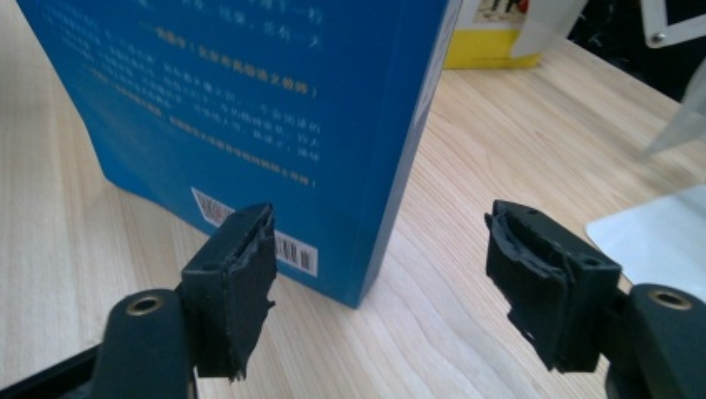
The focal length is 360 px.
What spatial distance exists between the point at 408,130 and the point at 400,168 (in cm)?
1.7

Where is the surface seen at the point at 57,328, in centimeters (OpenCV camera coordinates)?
(-13.7, 6.0, 16.6)

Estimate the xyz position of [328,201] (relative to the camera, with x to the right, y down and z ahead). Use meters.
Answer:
(-0.009, 0.001, 0.141)

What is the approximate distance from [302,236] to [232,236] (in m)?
0.085

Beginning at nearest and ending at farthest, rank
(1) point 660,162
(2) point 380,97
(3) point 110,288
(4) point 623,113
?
(2) point 380,97 → (3) point 110,288 → (1) point 660,162 → (4) point 623,113

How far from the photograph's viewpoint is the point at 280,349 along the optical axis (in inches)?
6.71

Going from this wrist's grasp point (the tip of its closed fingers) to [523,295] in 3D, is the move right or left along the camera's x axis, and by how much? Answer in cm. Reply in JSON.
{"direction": "right", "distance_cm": 2.9}

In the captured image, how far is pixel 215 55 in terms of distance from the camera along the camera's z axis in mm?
120

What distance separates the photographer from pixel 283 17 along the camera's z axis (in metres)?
0.100

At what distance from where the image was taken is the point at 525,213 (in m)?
0.090

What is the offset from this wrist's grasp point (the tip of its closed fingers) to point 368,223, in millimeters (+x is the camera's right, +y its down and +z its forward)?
(-3, 3, 27)

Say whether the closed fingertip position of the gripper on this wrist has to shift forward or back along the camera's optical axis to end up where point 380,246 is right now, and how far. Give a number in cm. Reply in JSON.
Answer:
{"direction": "forward", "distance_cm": 4.9}

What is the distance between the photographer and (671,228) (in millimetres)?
245

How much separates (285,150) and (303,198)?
23 millimetres

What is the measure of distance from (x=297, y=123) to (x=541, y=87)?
0.319 m

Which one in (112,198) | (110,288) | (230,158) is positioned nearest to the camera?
(230,158)

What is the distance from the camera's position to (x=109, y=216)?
0.208 m

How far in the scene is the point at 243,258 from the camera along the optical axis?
75 millimetres

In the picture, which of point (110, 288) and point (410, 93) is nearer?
point (410, 93)

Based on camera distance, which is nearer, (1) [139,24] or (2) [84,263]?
(1) [139,24]

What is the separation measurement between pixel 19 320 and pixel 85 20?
138 mm

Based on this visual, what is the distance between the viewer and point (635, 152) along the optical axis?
299 mm

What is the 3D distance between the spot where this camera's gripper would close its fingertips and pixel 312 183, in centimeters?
3.8

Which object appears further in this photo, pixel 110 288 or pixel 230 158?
pixel 110 288

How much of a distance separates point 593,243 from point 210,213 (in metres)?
0.235

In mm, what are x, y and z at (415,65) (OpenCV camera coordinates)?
(16, -35, 94)

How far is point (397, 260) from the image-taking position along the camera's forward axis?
209mm
